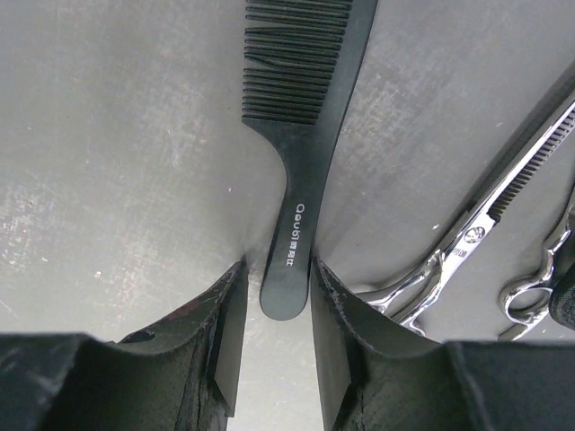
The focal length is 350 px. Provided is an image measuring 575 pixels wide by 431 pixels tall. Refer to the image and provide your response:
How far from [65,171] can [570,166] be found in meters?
0.18

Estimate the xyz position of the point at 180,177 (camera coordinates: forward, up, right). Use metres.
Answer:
(0.126, 0.015, -0.039)

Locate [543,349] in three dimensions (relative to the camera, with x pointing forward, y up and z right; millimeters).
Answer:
(33, -13, 24)

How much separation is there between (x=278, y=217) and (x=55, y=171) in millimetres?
82

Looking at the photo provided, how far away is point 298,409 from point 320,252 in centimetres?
12.5

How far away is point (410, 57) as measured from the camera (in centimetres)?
10.6

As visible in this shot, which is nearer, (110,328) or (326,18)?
(326,18)

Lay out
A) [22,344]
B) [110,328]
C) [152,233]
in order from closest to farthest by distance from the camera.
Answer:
[22,344] < [152,233] < [110,328]

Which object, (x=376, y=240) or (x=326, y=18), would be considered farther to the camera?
(x=376, y=240)

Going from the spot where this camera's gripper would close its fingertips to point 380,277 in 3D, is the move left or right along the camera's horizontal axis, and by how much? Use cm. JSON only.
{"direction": "right", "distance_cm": 4.5}

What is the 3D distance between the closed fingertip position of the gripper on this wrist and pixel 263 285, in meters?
0.01

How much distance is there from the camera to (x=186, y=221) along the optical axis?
5.39 inches

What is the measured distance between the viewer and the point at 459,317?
0.562ft

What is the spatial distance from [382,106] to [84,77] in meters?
0.09

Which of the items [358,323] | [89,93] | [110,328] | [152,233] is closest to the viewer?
[358,323]

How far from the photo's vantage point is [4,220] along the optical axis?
0.14 metres

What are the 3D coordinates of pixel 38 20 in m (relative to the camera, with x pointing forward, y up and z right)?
(0.098, 0.056, -0.070)

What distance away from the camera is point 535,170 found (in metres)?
0.12

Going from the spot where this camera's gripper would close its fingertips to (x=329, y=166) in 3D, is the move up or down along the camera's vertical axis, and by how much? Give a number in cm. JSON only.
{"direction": "up", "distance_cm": 3.9}

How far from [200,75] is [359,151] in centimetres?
5.8

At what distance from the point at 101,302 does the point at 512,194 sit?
0.18 m

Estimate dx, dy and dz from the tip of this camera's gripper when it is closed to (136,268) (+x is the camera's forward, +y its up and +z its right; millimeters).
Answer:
(1, -1, -61)

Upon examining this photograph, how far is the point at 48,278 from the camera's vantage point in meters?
0.15

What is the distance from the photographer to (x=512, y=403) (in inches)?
1.19

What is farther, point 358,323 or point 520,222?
point 520,222

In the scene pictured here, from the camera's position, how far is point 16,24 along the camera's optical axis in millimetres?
99

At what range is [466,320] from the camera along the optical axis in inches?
6.78
